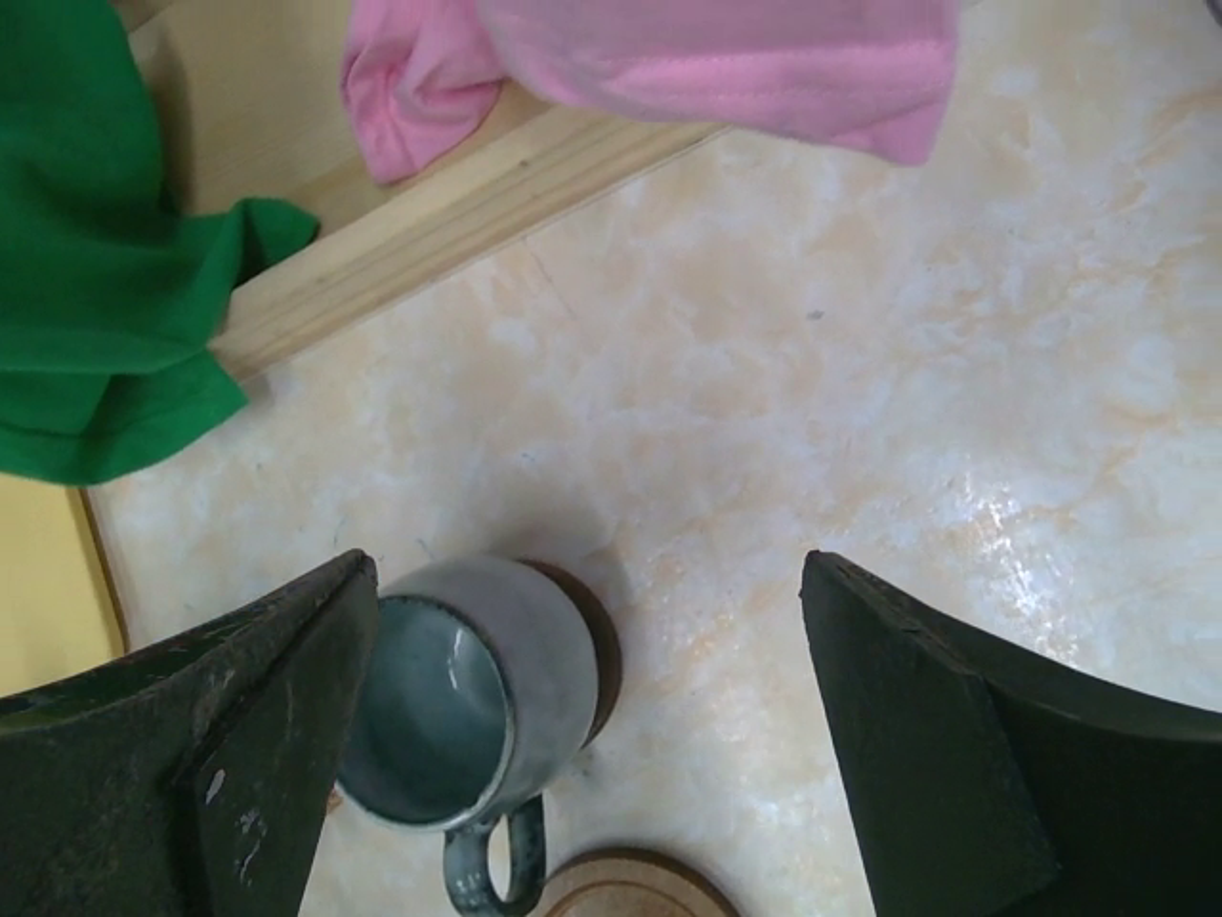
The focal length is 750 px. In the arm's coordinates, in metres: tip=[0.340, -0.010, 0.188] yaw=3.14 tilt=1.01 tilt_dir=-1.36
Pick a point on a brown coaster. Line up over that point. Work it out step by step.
Brown coaster: at (613, 883)
Going straight down, the gripper lands at: (730, 555)
Offset right in the image: about -0.050 m
Offset up in the image: about -0.136 m
Image right, in the arm's axes = (cos(yaw), sin(yaw)) = (cos(3.14), sin(3.14)) = (-1.000, 0.002)
Image up, in the arm's axes = (-sin(yaw), cos(yaw)) = (-0.002, -1.000)
Move = offset right * image right + offset up * image up = -0.050 * (-1.000, 0.002) + (-0.136) * (-0.002, -1.000) = (0.050, 0.136) m
Goal = tip + move = (0.340, -0.010) + (0.050, 0.136) = (0.390, 0.126) m
Distance to move = sqrt(0.050^2 + 0.136^2) = 0.145 m
Lined up to begin with (within 0.02 m)? 0.145 >= 0.02, so no
